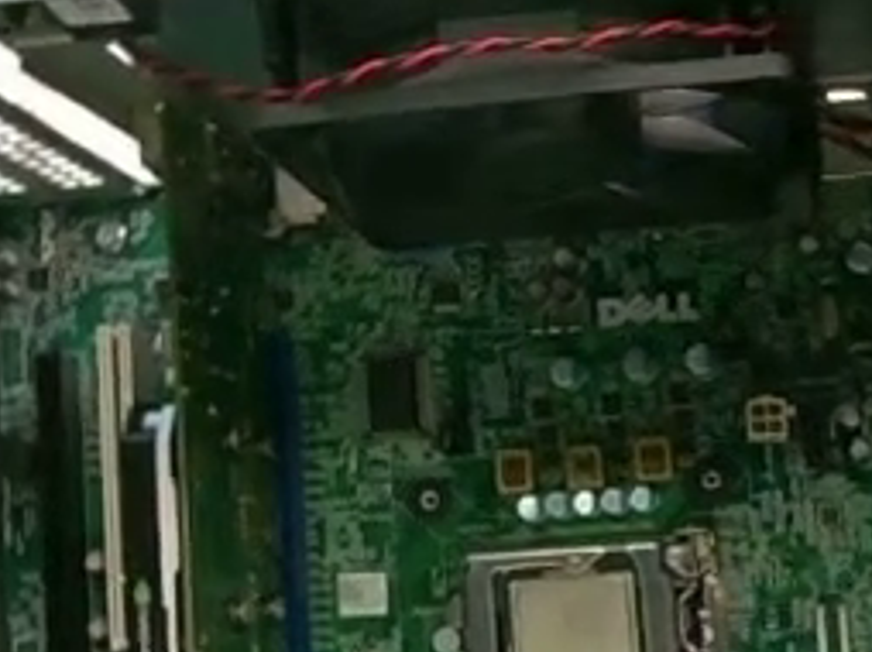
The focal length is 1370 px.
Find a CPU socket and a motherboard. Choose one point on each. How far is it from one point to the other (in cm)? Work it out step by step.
CPU socket: at (571, 622), depth ≈ 35.2 cm
Motherboard: at (396, 543), depth ≈ 36.2 cm
Gap in the image plane ≈ 5.1 cm
Depth gap = 36.2 − 35.2 = 1.0 cm
Distance = √(gap in the image plane² + depth gap²) = √(5.1² + 1.0²) = 5.2 cm
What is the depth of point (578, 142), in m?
0.25
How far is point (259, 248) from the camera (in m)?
0.35
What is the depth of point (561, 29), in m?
0.22
